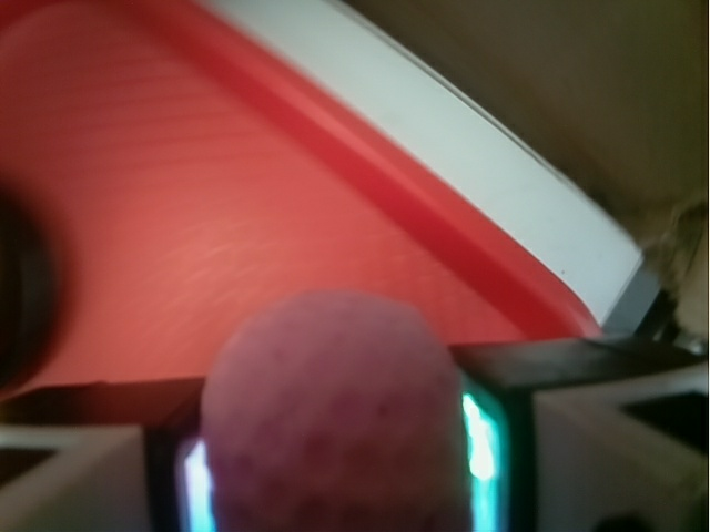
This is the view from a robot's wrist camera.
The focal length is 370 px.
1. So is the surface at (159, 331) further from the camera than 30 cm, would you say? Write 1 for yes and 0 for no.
0
